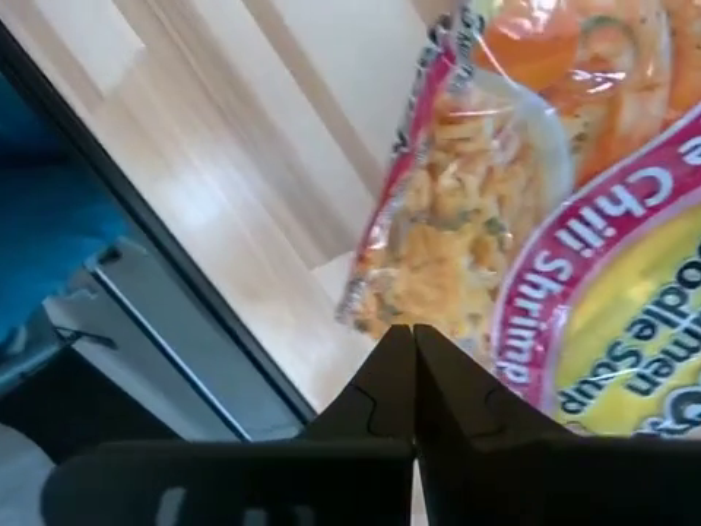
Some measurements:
Measured point to point, the lime chili shrimp packet near (x=649, y=233) and the point at (x=300, y=234) are 0.117m apart.
Along the camera's viewing axis, the lime chili shrimp packet near (x=649, y=233) is 0.099m out.
Going straight from the point at (x=587, y=117) to the point at (x=338, y=78) covers 0.078m.
The actual distance between the point at (x=584, y=313) and the point at (x=682, y=162) is close to 0.040m.
Seen from the camera, the point at (x=587, y=117) lies at a depth of 0.093m.
Relative to the camera, the point at (x=584, y=313) sits at a depth of 0.113m.
The point at (x=338, y=78) is at a depth of 0.145m.
